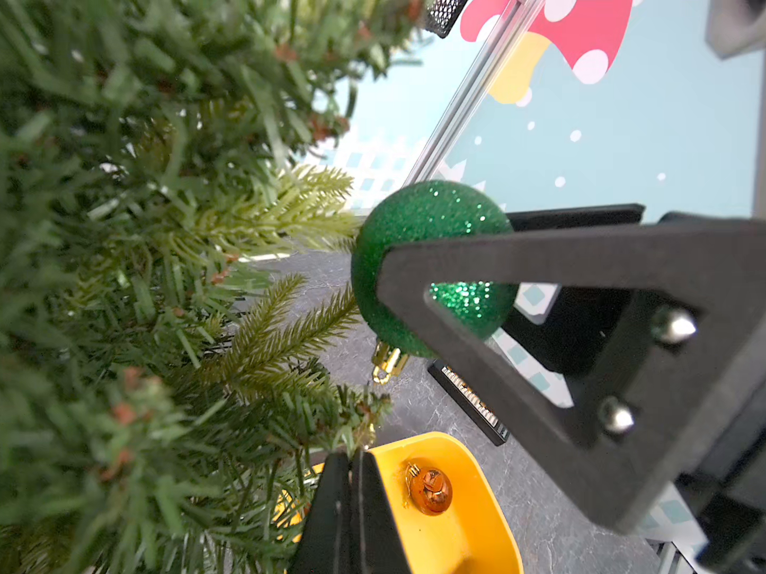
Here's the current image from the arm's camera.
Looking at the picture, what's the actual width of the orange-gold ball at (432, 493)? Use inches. 1.9 inches
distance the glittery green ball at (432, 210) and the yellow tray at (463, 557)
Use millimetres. 425 millimetres
